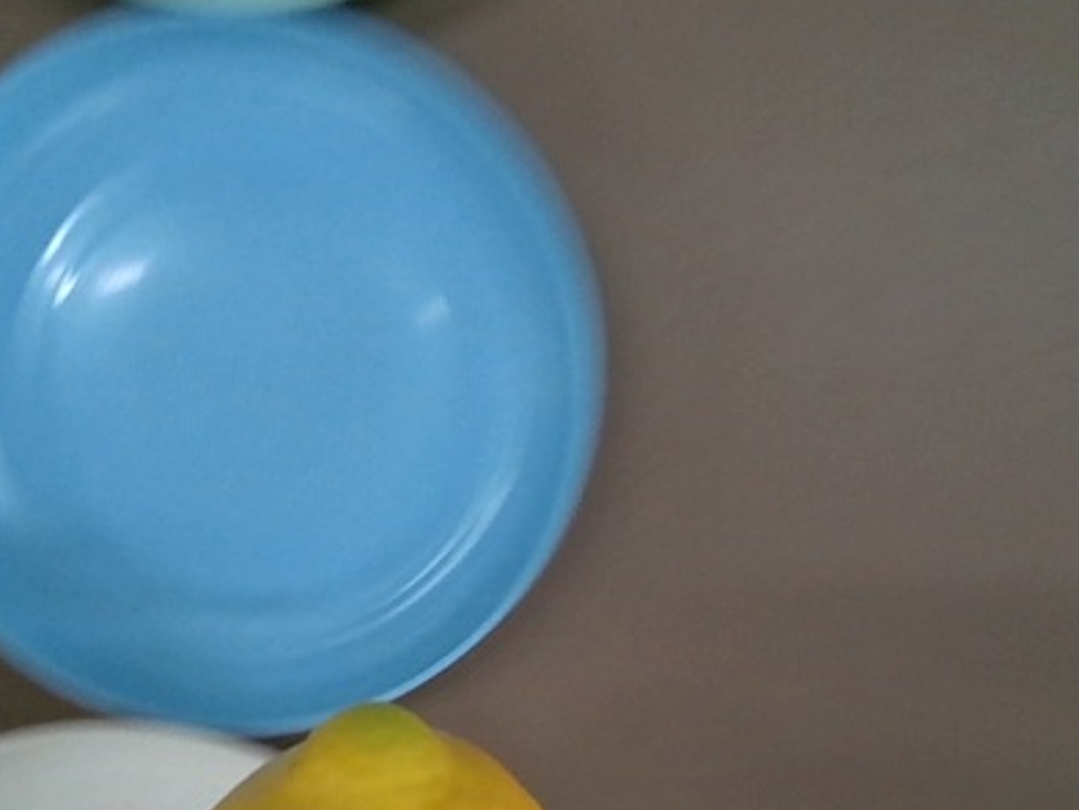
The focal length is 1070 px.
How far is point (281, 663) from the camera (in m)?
0.312
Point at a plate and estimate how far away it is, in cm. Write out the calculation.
Pixel: (234, 341)
Edges: (230, 728), (239, 20)
Size in the image = √((239 - 230)² + (728 - 20)²) = 708 px
Actual size ≈ 19.4 cm
Depth = focal length × actual size / size in the image = 1070 × 19.4 / 708 = 29.3 cm
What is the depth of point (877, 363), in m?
0.324
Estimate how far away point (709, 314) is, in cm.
32.0
